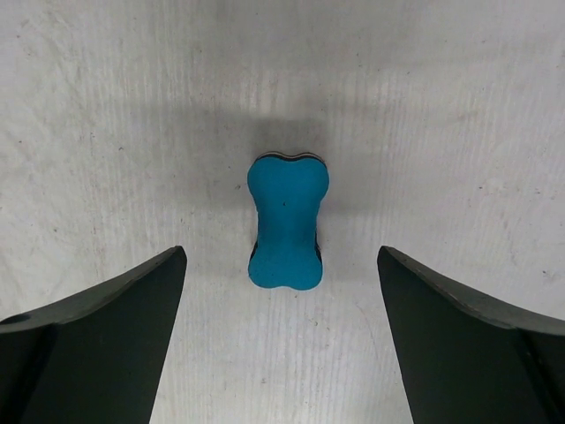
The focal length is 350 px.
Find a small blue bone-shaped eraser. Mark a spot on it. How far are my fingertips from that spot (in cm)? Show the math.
Where the fingertips would meet: at (280, 257), depth ≈ 14.9 cm
Small blue bone-shaped eraser: at (287, 185), depth ≈ 16.4 cm
Ahead = object depth − fingertip depth = 16.4 − 14.9 = 1.5 cm
Right of the fingertips ≈ 0.3 cm
Down from the fingertips ≈ -3.2 cm
Distance = √(ahead² + right² + down²) = √(1.5² + 0.3² + (-3.2)²) = 3.5 cm
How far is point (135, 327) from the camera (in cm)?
10.2
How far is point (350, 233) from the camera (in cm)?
19.3
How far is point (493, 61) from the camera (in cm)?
16.0
